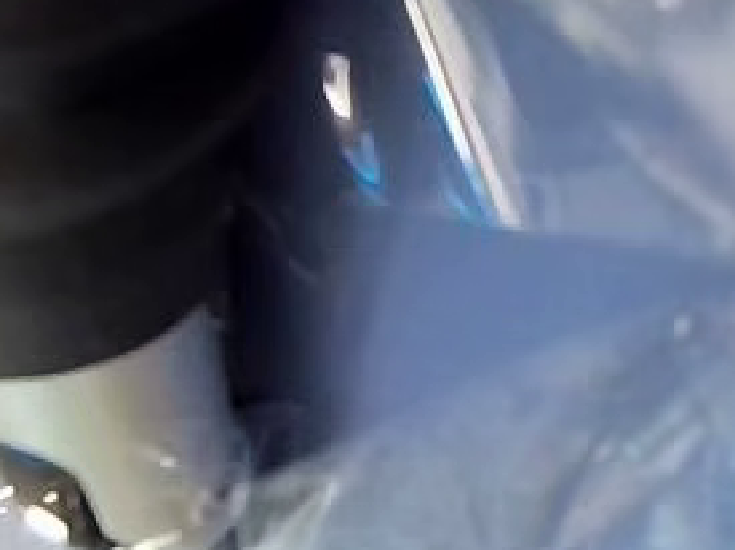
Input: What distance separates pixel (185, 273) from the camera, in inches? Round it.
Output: Roughly 3 in
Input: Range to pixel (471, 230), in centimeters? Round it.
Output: Roughly 7 cm
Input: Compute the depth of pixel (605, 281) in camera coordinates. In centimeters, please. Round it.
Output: Roughly 7 cm
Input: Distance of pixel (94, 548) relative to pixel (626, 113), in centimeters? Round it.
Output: Roughly 9 cm
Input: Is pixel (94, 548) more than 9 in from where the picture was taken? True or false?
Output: False
